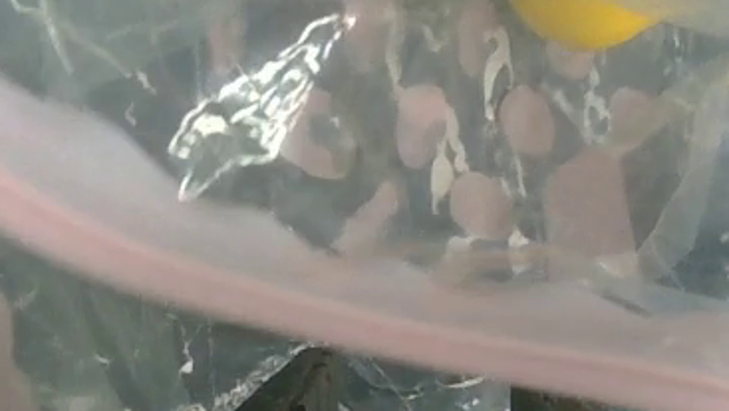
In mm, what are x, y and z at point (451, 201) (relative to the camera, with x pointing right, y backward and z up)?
(29, -277, 1)

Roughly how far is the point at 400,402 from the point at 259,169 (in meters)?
0.105

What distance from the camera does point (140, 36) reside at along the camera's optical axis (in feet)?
0.624

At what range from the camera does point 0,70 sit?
0.550 ft

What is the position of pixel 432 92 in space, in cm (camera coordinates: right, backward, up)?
(2.1, -26.5, 3.4)

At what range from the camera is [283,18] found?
21.9 cm

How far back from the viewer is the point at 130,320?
7.72 inches

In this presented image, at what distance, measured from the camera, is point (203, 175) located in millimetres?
205

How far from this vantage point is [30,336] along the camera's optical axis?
177mm

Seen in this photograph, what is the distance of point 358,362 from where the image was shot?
260 mm

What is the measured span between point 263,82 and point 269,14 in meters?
0.016

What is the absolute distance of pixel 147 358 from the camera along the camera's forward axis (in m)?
0.200

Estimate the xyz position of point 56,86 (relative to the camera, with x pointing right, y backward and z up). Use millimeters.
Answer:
(-60, -177, 23)

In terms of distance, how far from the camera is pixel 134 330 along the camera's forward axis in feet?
0.646
